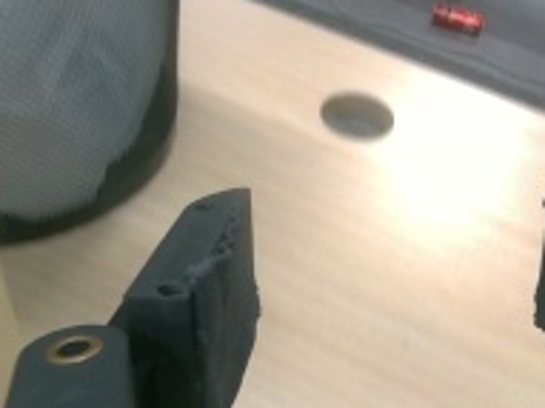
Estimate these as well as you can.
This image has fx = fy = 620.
Operator: Tell me the distance between the camera and pixel x=223, y=7. [m] Digits only.
Robot: 0.498
Operator: Camera distance of pixel x=47, y=21 (m)? Digits only.
Robot: 0.252
Operator: What's the camera depth reading for pixel x=446, y=372 (m)? Digits only.
Robot: 0.292
Operator: Determine whether pixel x=21, y=92 is located at a distance greater than 0.4 m from the camera.
Robot: No.
Operator: When you look at this photo, can you tell me which of the two, pixel x=255, y=181 or pixel x=495, y=312, is positioned farther away from the camera that took it?
Robot: pixel x=255, y=181
Operator: So how far away from us is pixel x=529, y=352 in this picture (m)? Digits only.
Robot: 0.301
Operator: Using depth, how far is pixel x=255, y=181 from pixel x=47, y=21 (m)? Digits only.
Robot: 0.153
